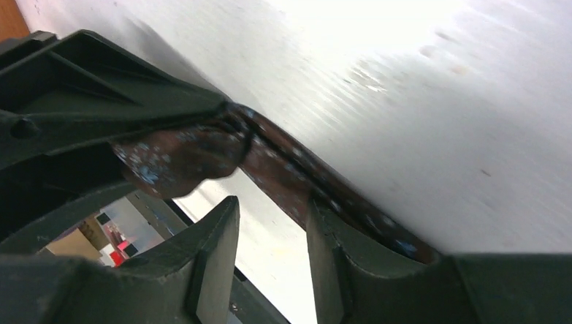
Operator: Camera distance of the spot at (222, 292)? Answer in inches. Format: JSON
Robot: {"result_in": 4.0}
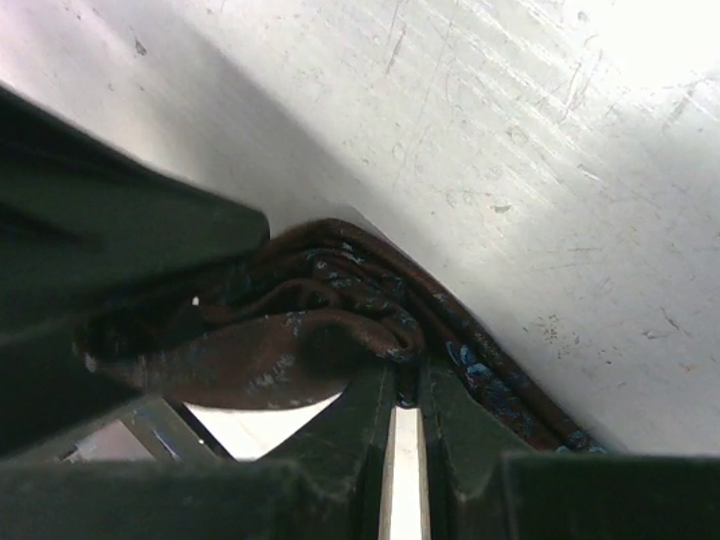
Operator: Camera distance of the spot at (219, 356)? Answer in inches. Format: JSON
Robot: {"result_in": 5.5}
